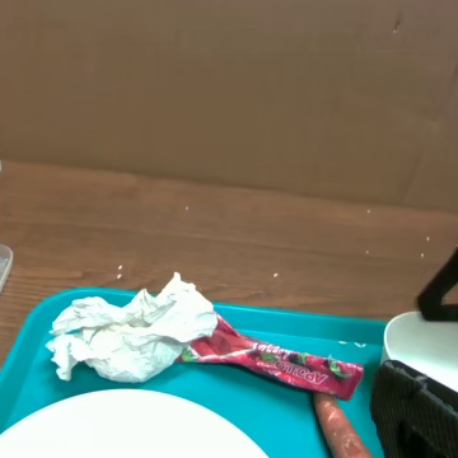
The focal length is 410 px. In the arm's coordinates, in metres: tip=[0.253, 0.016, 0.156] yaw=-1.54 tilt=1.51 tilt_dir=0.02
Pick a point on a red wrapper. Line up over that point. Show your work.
Red wrapper: at (318, 374)
Spot straight below the gripper: below the picture
Error right in the picture ~ 0.117 m
Error up in the picture ~ 0.132 m
Picture right, in the arm's axes = (cos(yaw), sin(yaw)) = (cos(-1.54), sin(-1.54)) = (0.031, -1.000)
Picture up, in the arm's axes = (-sin(yaw), cos(yaw)) = (1.000, 0.031)
Move = error right * picture right + error up * picture up = 0.117 * (0.031, -1.000) + 0.132 * (1.000, 0.031) = (0.136, -0.113) m
Target = tip + move = (0.253, 0.016) + (0.136, -0.113) = (0.389, -0.097) m
Length of the move = sqrt(0.136**2 + (-0.113)**2) = 0.177 m
Lined up to begin with (within 0.02 m)? 0.177 >= 0.02, so no
